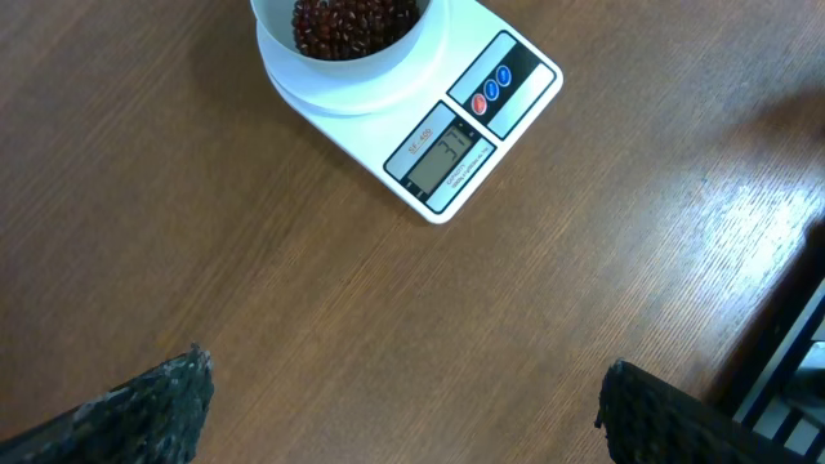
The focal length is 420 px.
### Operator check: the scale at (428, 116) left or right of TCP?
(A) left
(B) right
B

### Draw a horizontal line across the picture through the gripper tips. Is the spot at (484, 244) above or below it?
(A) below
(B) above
B

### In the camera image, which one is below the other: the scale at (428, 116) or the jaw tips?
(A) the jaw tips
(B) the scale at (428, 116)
A

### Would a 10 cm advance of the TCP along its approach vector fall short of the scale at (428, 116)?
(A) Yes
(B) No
A

